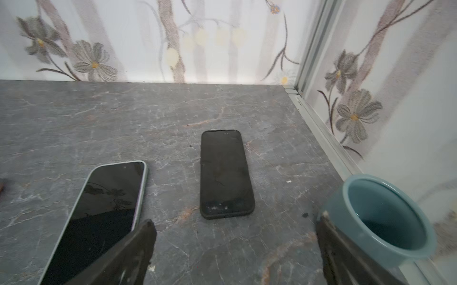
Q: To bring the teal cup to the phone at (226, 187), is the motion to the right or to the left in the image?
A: left
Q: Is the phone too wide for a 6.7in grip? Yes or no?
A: No
